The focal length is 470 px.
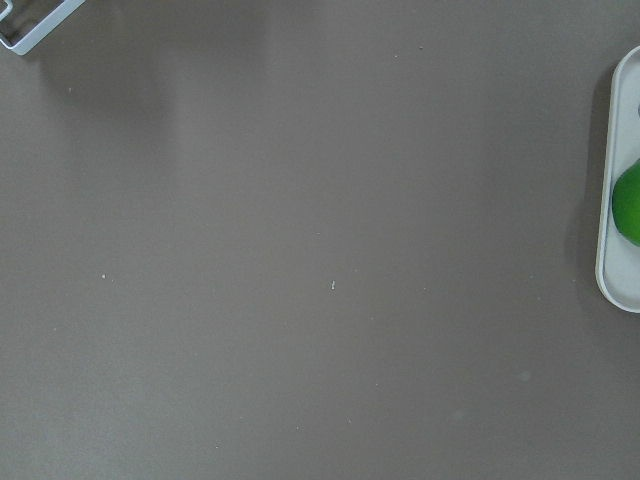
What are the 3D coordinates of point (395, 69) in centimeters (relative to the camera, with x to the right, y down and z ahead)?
(6.1, -14.2, 38.0)

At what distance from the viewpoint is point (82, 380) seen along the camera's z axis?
382 millimetres

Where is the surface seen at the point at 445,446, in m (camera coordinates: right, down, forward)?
(0.106, 0.172, 0.392)

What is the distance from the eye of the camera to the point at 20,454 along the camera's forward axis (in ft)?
1.26

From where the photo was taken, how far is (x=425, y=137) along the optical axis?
38.3 cm

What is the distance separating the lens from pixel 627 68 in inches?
15.08

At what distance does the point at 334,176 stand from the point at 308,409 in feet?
0.64

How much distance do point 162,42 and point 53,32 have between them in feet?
0.29

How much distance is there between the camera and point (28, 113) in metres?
0.37

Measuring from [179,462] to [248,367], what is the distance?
98mm

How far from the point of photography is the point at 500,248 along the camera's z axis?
1.272ft

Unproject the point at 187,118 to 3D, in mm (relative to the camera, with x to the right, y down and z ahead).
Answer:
(-108, -101, 377)

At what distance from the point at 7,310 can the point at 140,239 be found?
0.405 feet

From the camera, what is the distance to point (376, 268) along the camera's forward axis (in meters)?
0.39

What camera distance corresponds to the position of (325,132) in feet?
1.25

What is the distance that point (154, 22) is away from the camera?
374 millimetres

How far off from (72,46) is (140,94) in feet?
0.22

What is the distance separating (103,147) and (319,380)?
26.0 cm
